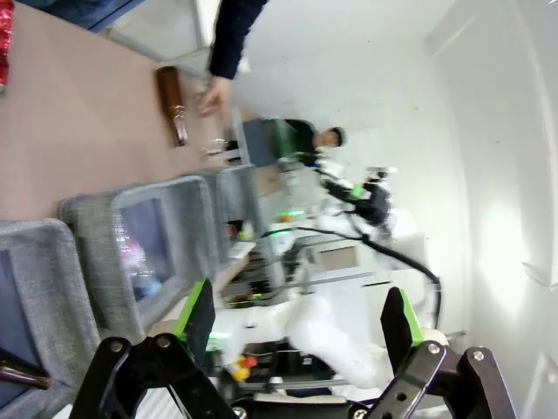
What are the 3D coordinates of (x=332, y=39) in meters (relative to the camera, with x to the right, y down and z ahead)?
(0.463, -1.500, 2.416)

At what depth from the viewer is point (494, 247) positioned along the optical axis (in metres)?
2.070

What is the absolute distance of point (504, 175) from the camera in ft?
5.905

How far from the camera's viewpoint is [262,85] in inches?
109.95

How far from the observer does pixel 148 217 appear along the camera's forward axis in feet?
1.885

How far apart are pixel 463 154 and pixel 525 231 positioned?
0.946m

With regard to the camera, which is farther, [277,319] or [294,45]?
[294,45]

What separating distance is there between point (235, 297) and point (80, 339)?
76.84 inches

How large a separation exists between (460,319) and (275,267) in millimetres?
2108

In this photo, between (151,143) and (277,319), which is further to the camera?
(277,319)

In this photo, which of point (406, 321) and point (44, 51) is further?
point (44, 51)

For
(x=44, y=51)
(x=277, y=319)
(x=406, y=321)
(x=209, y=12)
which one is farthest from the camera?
(x=209, y=12)

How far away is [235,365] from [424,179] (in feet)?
7.471

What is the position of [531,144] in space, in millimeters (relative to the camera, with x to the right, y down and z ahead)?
(1496, -412, 1414)

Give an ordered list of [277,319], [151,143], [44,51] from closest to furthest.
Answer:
[44,51]
[151,143]
[277,319]

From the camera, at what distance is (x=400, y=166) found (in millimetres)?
2610

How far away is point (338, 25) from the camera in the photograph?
7.186 ft

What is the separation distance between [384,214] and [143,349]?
72.5 cm

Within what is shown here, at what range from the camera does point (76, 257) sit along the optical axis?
28.1 centimetres

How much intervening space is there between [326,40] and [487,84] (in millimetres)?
1389

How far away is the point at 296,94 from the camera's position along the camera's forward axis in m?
2.731

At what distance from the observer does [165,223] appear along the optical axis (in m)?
0.613

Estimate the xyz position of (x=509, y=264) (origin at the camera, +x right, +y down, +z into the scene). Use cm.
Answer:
(170.3, 36.8, 187.9)
